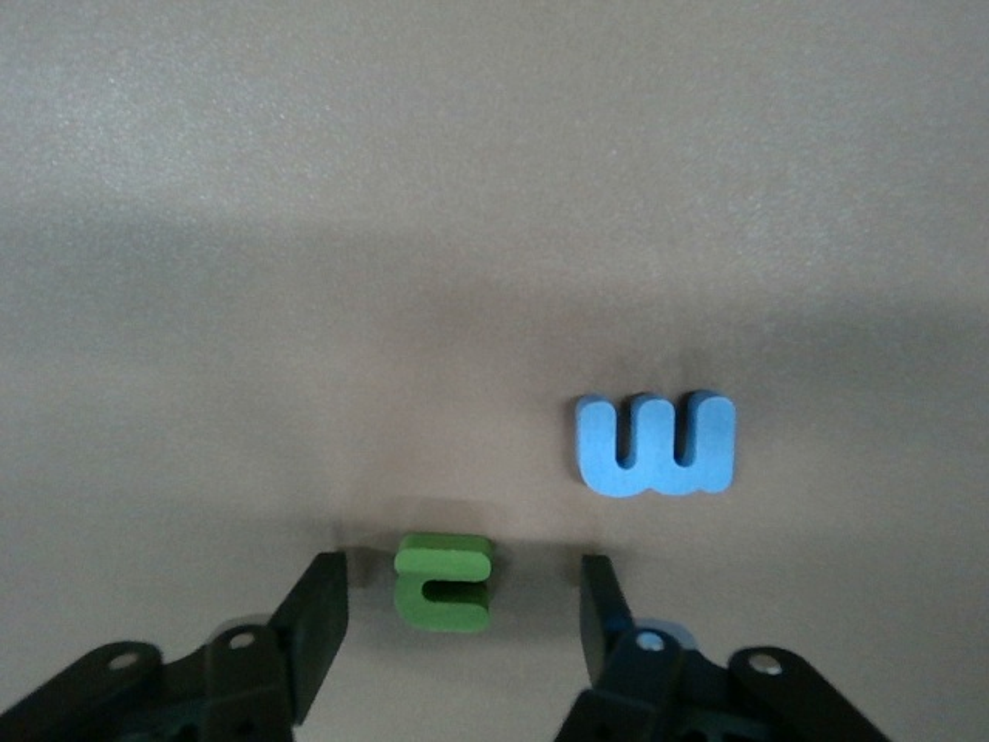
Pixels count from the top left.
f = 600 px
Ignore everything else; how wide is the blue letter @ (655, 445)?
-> 0.023 m
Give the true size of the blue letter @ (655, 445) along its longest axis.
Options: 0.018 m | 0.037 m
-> 0.037 m
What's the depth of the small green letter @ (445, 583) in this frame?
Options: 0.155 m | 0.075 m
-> 0.155 m
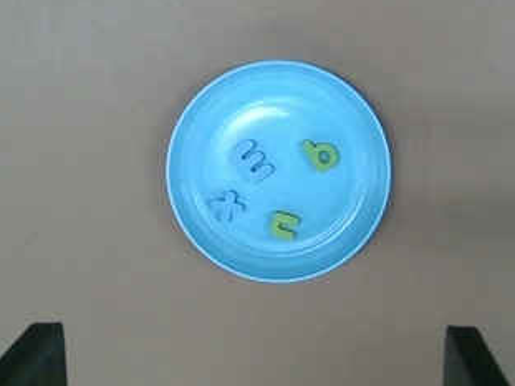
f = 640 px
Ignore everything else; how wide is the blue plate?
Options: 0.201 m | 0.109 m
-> 0.201 m
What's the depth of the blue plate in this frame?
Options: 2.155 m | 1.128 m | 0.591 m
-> 0.591 m
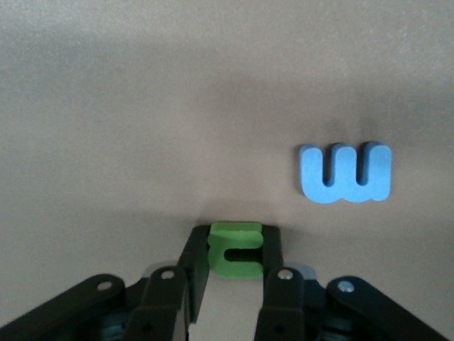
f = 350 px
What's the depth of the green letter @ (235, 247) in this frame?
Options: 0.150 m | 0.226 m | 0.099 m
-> 0.150 m
